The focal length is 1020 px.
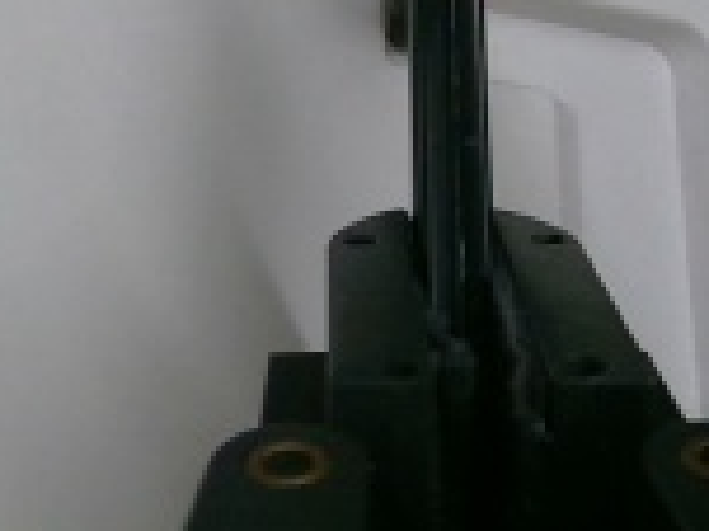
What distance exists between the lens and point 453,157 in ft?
0.32

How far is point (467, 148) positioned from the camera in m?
0.10

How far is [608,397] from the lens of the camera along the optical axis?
76 mm

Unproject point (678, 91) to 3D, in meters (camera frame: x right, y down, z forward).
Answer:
(0.072, -0.039, 0.225)

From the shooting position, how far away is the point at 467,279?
96mm

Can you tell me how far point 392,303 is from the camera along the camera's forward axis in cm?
9.1

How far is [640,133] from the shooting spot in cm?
22.0

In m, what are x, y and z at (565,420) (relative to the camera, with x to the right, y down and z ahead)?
(0.016, 0.011, 0.076)

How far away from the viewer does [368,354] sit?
0.08 meters

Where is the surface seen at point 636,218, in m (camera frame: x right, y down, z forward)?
(0.059, -0.010, 0.212)

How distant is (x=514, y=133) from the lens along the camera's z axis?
210 mm

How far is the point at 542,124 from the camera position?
0.697ft
